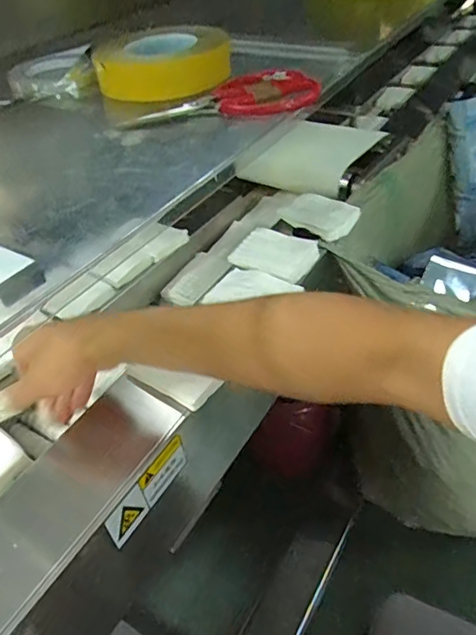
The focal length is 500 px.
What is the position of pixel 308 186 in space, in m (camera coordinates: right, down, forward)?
(0.121, -0.227, 0.870)

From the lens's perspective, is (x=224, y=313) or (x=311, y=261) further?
(x=311, y=261)

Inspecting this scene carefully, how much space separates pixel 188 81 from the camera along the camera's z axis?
0.511 meters

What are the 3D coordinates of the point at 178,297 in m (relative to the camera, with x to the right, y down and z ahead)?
(-0.084, -0.028, 0.715)

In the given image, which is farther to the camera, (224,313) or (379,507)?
(379,507)

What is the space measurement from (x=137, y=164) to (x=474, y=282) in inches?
31.49

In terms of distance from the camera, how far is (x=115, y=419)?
0.581 metres

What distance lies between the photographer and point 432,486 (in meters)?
1.048

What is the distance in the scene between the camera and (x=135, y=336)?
16.54 inches

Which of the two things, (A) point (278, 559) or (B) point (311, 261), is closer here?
(B) point (311, 261)

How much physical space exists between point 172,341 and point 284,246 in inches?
11.23

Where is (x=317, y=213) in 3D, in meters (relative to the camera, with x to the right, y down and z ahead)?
(0.114, -0.148, 0.717)

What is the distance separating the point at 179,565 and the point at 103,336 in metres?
0.975

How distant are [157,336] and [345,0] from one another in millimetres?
764

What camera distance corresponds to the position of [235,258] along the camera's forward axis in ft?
2.223

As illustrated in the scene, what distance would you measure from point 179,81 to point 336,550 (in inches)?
41.84

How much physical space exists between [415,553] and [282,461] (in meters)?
0.357

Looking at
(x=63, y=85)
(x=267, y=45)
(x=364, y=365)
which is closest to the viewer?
(x=364, y=365)

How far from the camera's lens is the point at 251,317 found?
41.4cm

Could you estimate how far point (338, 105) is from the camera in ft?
3.187

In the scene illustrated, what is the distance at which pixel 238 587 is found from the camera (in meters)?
1.196

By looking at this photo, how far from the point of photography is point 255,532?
1.203m

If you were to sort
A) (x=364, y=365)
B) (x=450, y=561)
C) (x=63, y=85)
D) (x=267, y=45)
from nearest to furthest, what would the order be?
(x=364, y=365)
(x=63, y=85)
(x=267, y=45)
(x=450, y=561)
